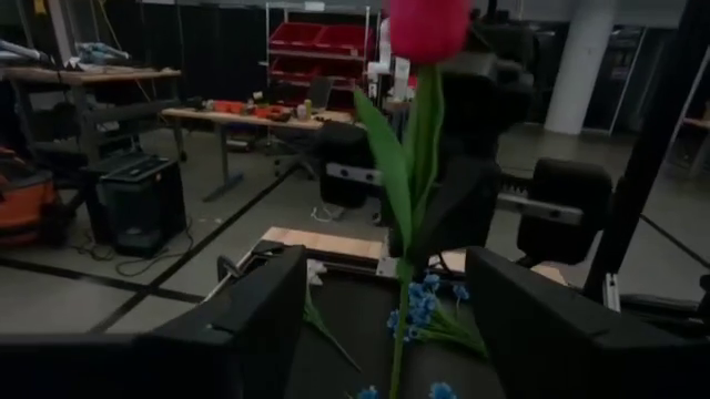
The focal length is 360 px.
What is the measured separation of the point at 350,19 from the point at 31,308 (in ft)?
13.839

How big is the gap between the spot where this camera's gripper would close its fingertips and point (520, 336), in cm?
4.2

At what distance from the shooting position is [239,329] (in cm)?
6.0

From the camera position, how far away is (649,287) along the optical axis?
8.074 ft

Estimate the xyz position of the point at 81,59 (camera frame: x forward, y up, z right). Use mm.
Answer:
(3542, 1432, -2748)

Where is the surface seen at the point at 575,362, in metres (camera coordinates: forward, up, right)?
(0.061, -0.027, 0.037)

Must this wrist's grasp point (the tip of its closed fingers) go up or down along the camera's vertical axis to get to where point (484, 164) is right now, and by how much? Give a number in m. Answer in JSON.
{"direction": "up", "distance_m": 0.042}

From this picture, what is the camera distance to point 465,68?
0.749 ft

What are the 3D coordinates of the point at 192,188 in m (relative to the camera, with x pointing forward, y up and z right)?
(3.530, 0.136, -1.624)

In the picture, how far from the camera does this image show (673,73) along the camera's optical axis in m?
0.558

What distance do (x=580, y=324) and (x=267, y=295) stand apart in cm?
5.8

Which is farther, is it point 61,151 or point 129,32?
point 129,32

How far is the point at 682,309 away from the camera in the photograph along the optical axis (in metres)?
0.745

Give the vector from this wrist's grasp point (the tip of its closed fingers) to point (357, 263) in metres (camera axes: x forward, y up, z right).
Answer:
(0.743, -0.124, -0.009)

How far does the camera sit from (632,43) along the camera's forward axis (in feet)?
17.726

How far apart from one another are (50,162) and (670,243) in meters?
5.529

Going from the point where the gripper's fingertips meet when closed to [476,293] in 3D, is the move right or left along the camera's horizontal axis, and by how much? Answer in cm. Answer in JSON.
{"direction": "right", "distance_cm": 2.2}

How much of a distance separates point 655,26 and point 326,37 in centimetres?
491.4

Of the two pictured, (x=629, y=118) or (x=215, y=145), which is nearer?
(x=215, y=145)

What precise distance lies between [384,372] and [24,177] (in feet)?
9.415

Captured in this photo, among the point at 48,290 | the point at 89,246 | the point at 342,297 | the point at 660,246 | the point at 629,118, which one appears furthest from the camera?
the point at 629,118

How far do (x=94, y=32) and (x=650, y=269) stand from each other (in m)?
6.565

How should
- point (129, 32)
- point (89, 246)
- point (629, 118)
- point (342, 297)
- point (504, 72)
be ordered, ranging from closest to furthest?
point (504, 72) < point (342, 297) < point (89, 246) < point (129, 32) < point (629, 118)

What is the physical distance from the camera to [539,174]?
0.216m

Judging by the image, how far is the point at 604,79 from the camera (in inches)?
221.70

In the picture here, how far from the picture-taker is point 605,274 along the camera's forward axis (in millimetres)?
698
